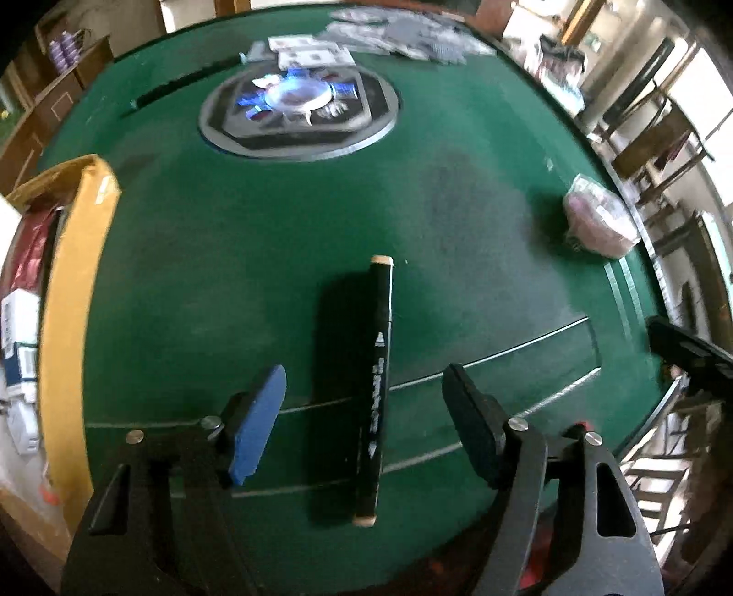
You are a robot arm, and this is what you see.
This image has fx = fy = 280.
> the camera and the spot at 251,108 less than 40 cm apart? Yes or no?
Yes.
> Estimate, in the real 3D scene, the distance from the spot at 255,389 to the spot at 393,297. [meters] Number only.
0.097
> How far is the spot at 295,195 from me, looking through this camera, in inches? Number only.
7.0
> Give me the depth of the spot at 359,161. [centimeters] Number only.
19.4
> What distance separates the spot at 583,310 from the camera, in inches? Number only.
7.3
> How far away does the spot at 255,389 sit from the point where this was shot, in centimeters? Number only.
9.5
